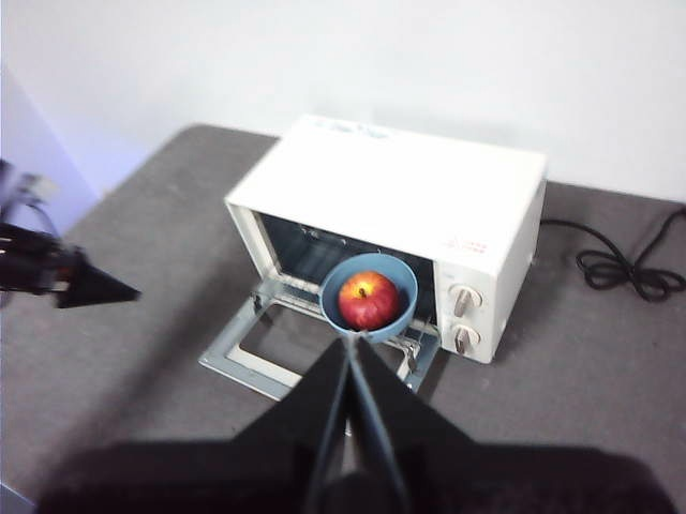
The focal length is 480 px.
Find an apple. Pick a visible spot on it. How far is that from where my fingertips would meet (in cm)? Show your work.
Where the fingertips would meet: pixel (351, 348), depth: about 13.4 cm
Apple: pixel (369, 298), depth: about 55.7 cm
Forward = object depth - fingertip depth = 55.7 - 13.4 = 42.3 cm
Right of the fingertips: about 2.0 cm
Down from the fingertips: about 2.4 cm
Straight-line distance = sqrt(forward^2 + right^2 + down^2) = sqrt(42.3^2 + 2.0^2 + 2.4^2) = 42.4 cm
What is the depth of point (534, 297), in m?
0.695
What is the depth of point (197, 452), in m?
0.056
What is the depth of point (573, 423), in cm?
57.0
